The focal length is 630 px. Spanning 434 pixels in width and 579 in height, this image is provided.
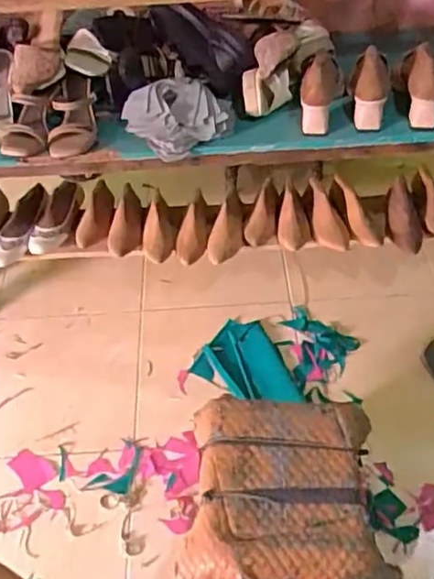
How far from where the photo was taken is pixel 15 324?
1.724 metres

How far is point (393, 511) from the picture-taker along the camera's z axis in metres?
1.335

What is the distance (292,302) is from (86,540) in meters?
0.777

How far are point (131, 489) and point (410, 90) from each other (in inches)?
39.60

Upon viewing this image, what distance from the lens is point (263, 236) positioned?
1522 mm

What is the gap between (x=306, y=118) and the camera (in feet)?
3.775

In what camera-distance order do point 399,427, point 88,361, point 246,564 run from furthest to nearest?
1. point 88,361
2. point 399,427
3. point 246,564

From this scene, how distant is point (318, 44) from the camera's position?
1.217 meters

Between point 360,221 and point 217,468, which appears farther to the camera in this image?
point 360,221

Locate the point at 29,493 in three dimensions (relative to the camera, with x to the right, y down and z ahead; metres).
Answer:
(-0.406, 0.439, 1.396)

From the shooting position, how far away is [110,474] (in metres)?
1.422

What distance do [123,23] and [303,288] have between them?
2.751ft

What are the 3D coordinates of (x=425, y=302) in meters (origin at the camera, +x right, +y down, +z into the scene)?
(0.561, 0.034, 1.703)

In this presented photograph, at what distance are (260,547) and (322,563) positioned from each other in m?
0.098

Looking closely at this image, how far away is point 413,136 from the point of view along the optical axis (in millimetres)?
1177

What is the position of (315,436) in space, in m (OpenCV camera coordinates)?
(0.175, 0.260, 1.144)

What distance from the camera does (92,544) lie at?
1.315 meters

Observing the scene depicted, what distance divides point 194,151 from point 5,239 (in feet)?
1.999

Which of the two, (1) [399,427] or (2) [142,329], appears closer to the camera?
(1) [399,427]

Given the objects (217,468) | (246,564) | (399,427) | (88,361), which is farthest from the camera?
(88,361)

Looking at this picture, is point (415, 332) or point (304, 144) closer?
point (304, 144)

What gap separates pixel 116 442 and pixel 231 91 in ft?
2.703

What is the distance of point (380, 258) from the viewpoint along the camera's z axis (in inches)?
70.09
